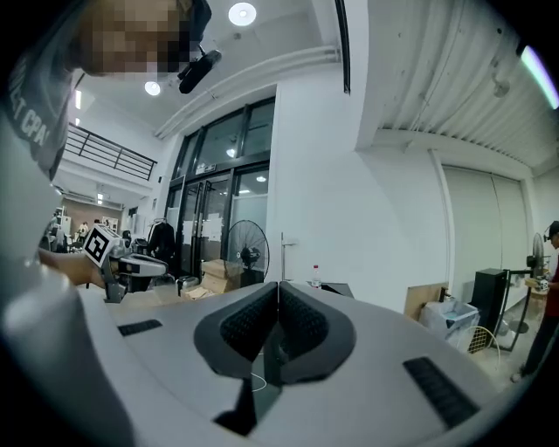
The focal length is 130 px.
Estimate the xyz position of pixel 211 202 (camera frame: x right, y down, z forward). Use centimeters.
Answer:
(-153.2, -37.7, 277.7)

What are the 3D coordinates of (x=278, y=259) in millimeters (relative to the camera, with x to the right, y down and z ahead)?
(-25, 493, 1599)

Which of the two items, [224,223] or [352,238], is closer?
[352,238]

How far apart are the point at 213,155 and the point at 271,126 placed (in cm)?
175.1

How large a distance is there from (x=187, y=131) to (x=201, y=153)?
1.55 metres

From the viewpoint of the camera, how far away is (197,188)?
2978mm

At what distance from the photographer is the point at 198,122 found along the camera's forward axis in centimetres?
344.4

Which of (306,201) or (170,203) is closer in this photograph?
(306,201)

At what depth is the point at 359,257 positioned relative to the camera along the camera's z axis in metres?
1.30

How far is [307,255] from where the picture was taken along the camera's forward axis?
4.946 feet

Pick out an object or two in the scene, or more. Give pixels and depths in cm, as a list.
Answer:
- small bottle [315,274]: 86.3 cm

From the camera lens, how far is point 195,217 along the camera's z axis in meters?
2.85

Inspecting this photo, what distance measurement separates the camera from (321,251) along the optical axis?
145.8 cm

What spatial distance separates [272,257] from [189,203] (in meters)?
2.95

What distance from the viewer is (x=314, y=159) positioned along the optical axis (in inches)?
65.00

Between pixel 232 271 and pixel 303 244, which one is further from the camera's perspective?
pixel 232 271

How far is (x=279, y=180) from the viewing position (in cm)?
178.8

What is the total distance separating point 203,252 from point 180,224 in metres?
1.32
